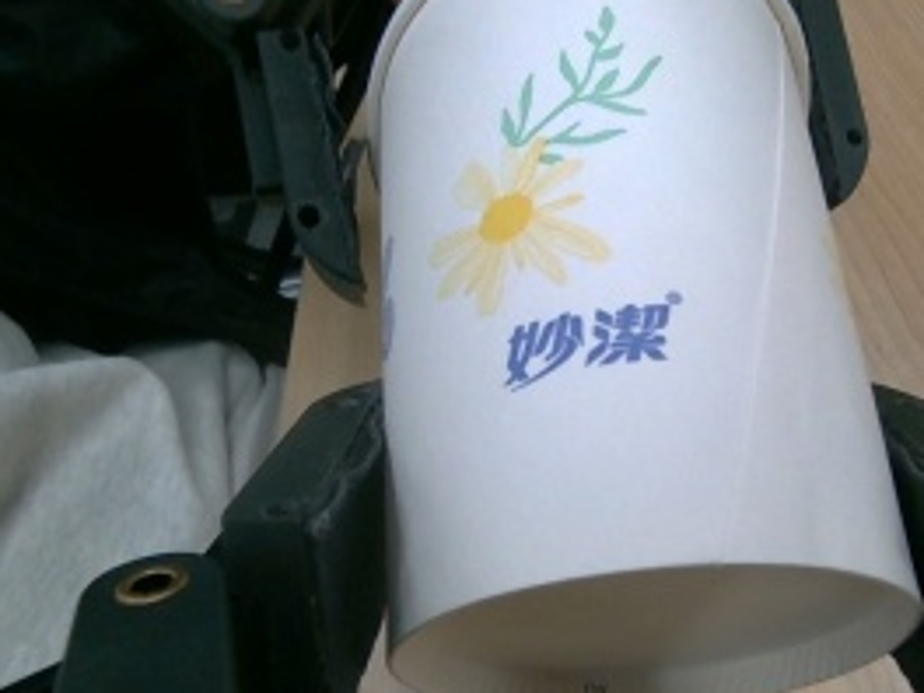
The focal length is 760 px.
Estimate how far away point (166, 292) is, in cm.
34.2
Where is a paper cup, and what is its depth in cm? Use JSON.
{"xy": [652, 551], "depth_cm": 5.7}
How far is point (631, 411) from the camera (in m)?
0.063
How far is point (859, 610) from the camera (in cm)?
6.9
